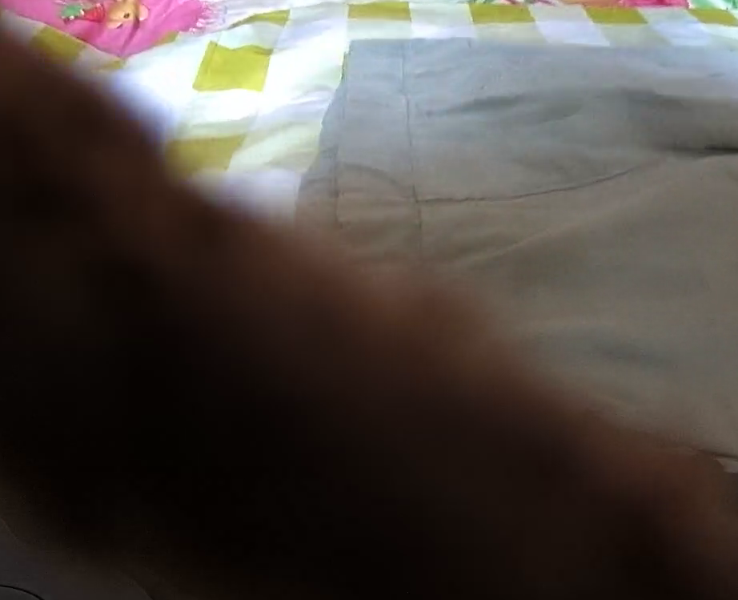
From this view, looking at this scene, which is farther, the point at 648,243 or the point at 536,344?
the point at 648,243

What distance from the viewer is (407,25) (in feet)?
1.597

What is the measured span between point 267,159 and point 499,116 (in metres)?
0.146

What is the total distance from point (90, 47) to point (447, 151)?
1.356 feet

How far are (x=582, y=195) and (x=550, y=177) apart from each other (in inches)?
0.88

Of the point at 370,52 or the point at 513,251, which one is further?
the point at 370,52

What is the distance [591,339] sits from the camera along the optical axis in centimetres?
22.5

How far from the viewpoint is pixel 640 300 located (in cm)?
23.4

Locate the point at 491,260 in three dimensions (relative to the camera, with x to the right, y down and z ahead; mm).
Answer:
(54, -17, 263)

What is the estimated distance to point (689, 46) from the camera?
42.4cm

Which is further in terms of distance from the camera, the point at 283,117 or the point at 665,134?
the point at 283,117

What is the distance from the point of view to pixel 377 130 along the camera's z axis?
36.0 centimetres

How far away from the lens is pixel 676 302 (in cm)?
23.0

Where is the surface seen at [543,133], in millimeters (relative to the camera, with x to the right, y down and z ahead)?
(103, -99, 335)

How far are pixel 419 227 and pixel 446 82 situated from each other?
167 mm

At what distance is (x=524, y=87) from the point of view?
37.8 centimetres

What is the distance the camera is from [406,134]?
35.3cm

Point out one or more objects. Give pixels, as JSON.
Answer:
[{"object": "blurred brown furry sleeve", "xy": [238, 364]}]
